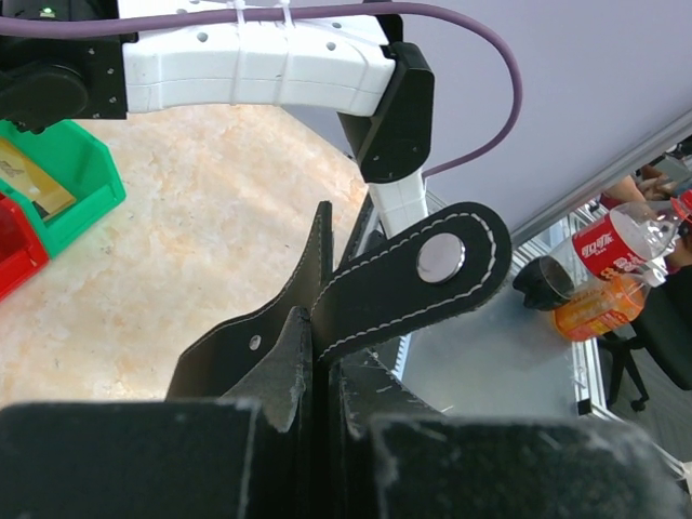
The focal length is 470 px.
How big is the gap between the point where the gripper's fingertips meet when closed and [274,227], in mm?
546

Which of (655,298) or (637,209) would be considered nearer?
(637,209)

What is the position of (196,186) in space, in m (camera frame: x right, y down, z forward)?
(-0.209, -0.102, 0.640)

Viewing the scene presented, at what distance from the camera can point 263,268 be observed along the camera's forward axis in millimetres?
633

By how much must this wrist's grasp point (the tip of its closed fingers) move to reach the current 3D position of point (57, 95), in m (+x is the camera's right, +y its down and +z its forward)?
(-0.155, -0.111, 0.103)

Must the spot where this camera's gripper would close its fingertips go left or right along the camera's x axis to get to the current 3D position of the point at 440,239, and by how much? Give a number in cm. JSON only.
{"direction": "right", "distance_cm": 2.4}

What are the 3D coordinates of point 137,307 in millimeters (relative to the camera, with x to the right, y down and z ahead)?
(-231, 53, 504)

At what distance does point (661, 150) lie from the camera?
786 millimetres

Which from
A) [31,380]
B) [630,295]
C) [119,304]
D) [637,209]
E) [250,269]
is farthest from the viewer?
[630,295]

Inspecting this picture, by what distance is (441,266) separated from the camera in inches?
3.26

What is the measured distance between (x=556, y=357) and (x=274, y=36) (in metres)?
0.84

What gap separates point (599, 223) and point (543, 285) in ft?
0.50

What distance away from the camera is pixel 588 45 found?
720 millimetres

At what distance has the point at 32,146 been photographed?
1.660 ft

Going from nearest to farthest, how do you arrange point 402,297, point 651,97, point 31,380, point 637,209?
point 402,297
point 31,380
point 651,97
point 637,209

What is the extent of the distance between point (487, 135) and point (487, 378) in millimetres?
428

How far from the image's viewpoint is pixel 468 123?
0.85 meters

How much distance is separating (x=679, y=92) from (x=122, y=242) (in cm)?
83.0

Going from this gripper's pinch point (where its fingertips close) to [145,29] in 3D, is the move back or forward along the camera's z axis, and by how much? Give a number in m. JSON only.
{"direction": "forward", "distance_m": 0.112}

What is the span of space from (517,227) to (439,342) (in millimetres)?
352

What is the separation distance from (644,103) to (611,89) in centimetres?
5.7

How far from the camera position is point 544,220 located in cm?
92.7

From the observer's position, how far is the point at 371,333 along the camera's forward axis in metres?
0.09

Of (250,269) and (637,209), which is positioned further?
(637,209)

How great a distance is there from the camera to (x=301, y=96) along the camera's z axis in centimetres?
32.8

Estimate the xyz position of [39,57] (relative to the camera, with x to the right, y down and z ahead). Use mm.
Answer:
(-167, -110, 244)

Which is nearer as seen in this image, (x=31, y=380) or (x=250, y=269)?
(x=31, y=380)
